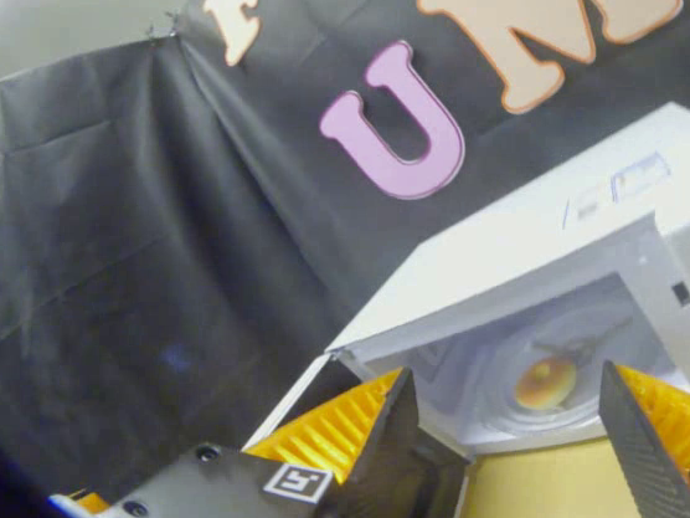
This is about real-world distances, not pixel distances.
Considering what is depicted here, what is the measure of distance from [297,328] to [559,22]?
0.988m

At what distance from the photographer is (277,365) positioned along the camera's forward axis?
1.151 metres

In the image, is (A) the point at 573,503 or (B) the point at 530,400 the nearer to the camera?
(A) the point at 573,503

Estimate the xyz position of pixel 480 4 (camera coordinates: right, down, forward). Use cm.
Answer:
(17.8, -45.4, 48.3)

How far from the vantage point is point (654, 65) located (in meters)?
0.380

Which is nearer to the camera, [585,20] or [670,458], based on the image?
[670,458]

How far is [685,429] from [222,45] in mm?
1123

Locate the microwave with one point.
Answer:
(658, 234)

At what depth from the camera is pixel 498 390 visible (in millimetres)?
457

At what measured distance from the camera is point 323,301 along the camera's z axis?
103.6 cm

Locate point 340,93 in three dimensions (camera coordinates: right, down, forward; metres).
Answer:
(-0.028, -0.364, 0.739)

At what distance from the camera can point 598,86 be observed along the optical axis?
45.1cm

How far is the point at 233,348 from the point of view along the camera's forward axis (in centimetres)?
116.2

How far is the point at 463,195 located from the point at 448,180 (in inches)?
1.66

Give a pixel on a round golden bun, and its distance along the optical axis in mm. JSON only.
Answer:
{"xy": [545, 383], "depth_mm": 402}

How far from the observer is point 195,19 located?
0.904 metres

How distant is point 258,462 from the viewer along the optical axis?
3.41 inches

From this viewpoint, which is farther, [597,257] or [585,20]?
[585,20]

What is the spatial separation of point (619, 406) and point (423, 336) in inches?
9.42
